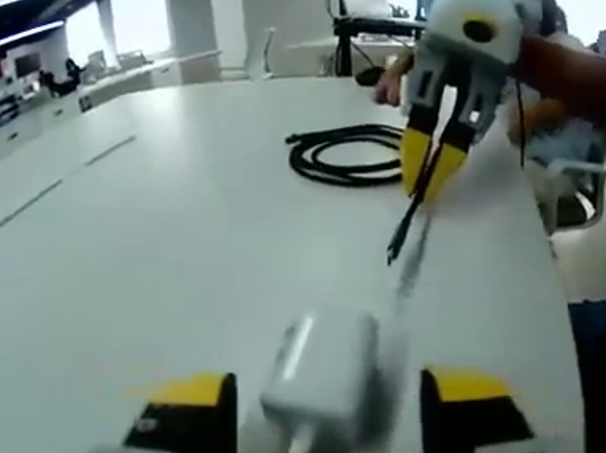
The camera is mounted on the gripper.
Question: how far away is the spot at pixel x=207, y=257 from the spot at pixel x=502, y=311
Report lengths in centimeters.
Answer: 19.1 cm

Question: the depth at the plug near x=405, y=230? Report lengths in centimeters.
Answer: 21.5 cm

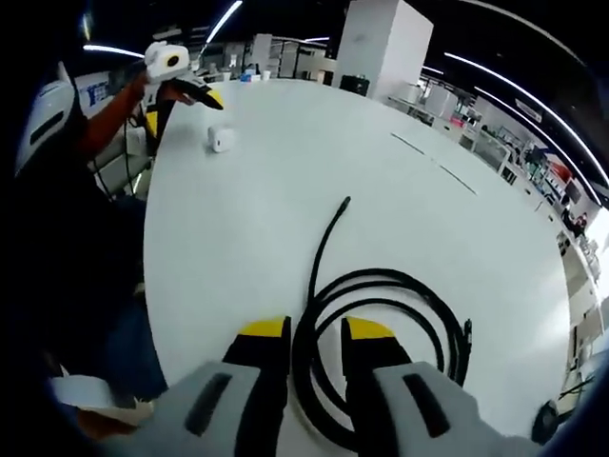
Question: how far away is the white table near x=427, y=218 from the spot at pixel x=208, y=228
Report lengths in centimeters.
Answer: 26.3 cm

Question: the depth at the white table near x=427, y=218? Report lengths in centimeters.
Answer: 24.0 cm

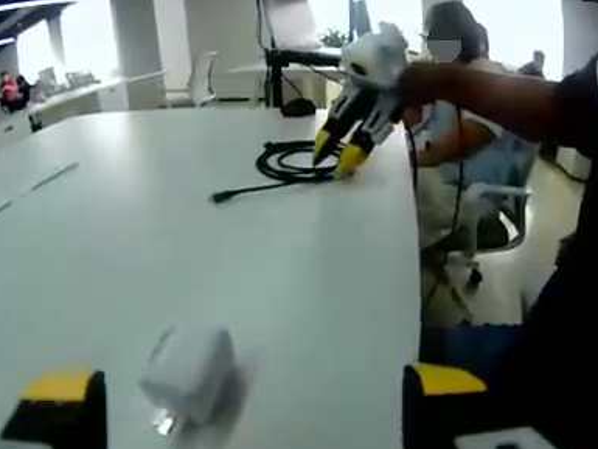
Question: how far away is the spot at pixel x=216, y=386 from the white charger adapter near x=187, y=370
Report lengths in centimeters.
Answer: 2.2 cm

Question: the depth at the white charger adapter near x=187, y=370? Report lengths in centimeters.
Answer: 13.7 cm

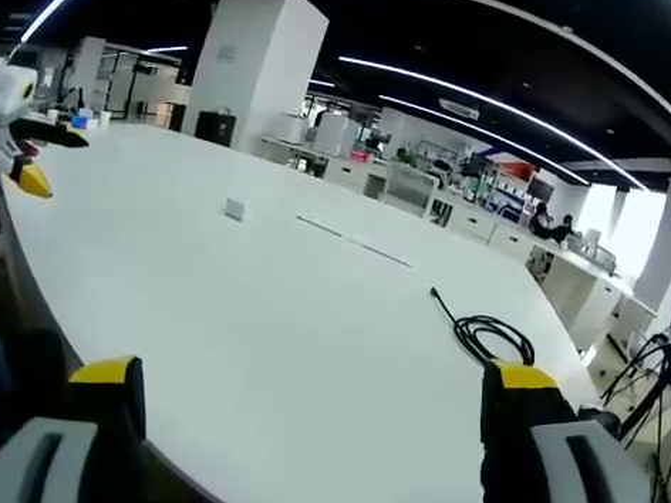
Question: how far away is the spot at pixel x=272, y=9 from the worktop near x=267, y=317
Report lengths in centimeters.
Answer: 318.8 cm

Question: the depth at the worktop near x=267, y=317? Report lengths in centimeters.
Answer: 33.6 cm

